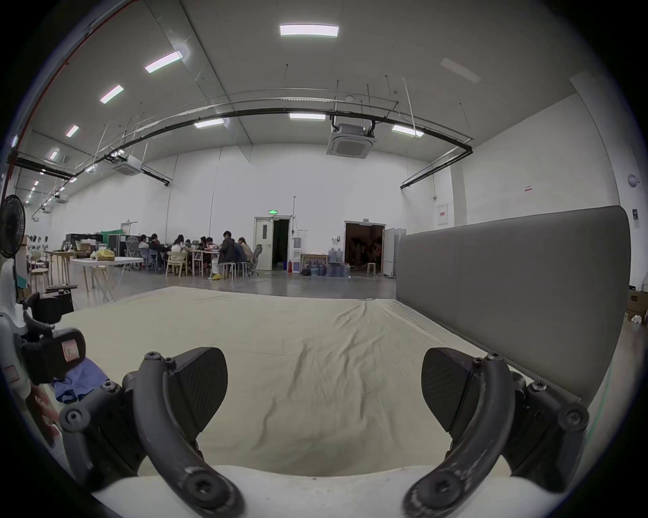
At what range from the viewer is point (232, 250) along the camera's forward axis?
4.653 metres

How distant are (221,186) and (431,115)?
816.3 cm

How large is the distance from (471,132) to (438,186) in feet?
10.141

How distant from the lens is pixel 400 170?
7438 mm

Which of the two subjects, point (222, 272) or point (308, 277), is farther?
point (308, 277)

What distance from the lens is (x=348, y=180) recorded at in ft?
23.911

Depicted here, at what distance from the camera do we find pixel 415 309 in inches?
43.73

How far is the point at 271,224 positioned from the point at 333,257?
2.715 m

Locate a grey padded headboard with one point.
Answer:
(508, 279)

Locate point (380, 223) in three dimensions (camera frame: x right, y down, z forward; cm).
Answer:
(231.7, -144.1, 749.4)

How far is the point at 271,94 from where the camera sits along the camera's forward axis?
12.946 ft

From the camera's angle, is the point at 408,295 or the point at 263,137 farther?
the point at 263,137

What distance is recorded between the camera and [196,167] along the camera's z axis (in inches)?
261.35

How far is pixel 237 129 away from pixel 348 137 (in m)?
4.298

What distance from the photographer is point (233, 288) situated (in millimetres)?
3898

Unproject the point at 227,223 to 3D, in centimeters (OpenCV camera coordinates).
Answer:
(-382.2, -143.9, 695.6)

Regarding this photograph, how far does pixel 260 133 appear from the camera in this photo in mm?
6085

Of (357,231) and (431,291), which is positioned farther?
(357,231)
